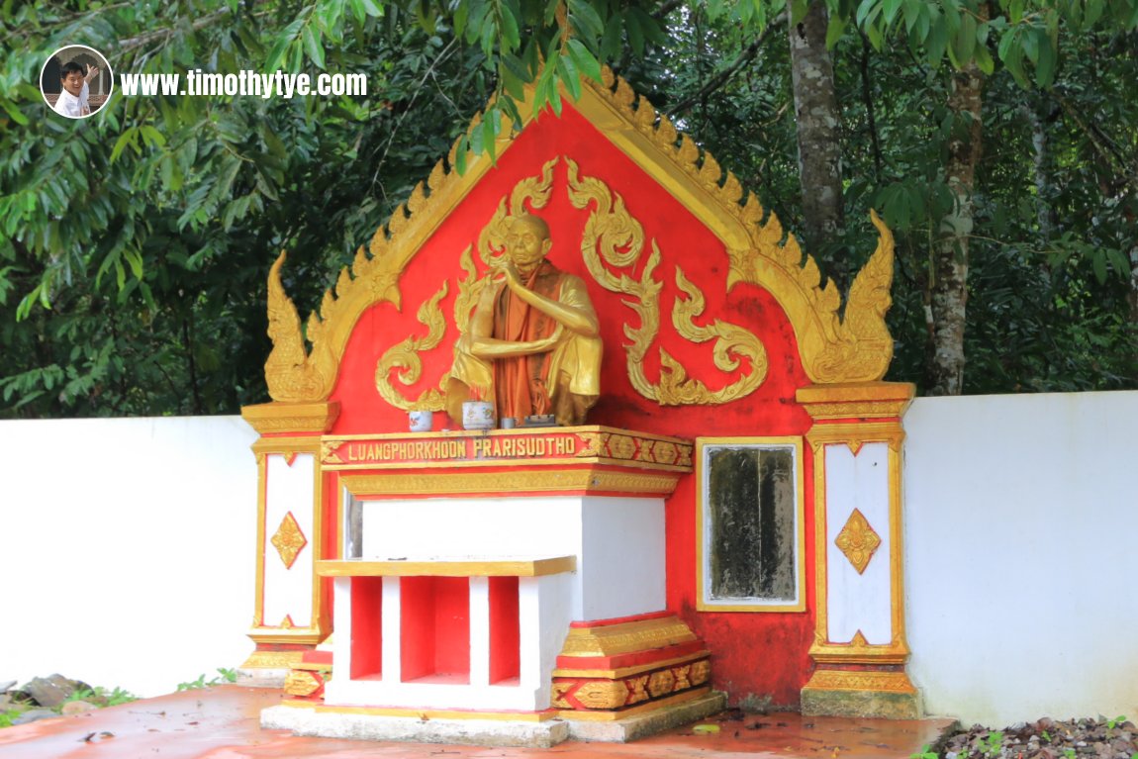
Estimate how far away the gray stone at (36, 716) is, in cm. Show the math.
Opposite edges: (12, 722), (57, 713)
Real size ≈ 25.9 cm
Size in the image = √((57 - 12)² + (722 - 713)²) = 46 px
Focal length ≈ 1300 px
Depth = focal length · real size / size in the image = 1300 · 25.9 / 46 = 732.0 cm
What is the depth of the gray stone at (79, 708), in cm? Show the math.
Opposite edges: (61, 712), (98, 706)
Real size ≈ 21.2 cm
Size in the image = √((98 - 61)² + (712 - 706)²) = 37 px
Depth = focal length · real size / size in the image = 1300 · 21.2 / 37 = 744.9 cm
